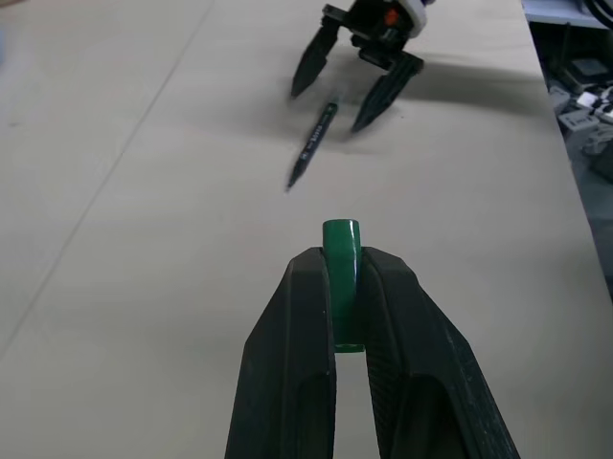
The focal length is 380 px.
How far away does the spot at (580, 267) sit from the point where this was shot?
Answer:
25.0cm
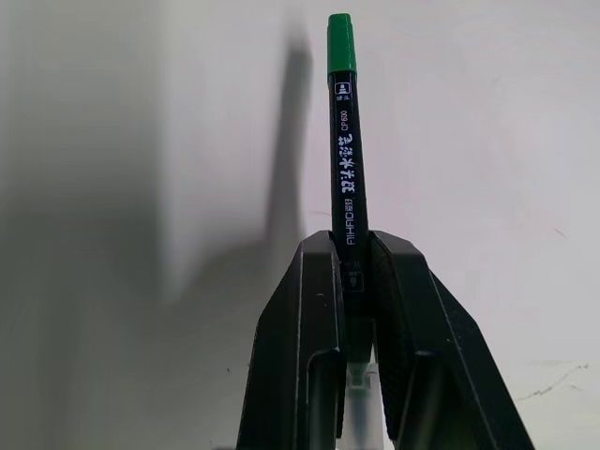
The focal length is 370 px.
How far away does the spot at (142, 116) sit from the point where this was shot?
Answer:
12.9cm
